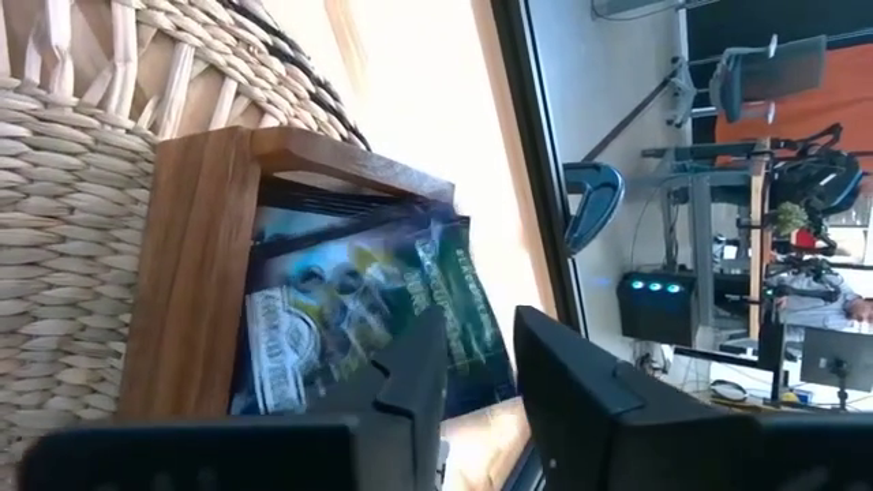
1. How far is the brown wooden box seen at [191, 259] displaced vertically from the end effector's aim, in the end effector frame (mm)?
12 up
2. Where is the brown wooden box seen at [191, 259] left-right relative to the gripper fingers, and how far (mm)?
77 to the left
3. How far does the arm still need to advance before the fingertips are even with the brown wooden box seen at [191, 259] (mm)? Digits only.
10
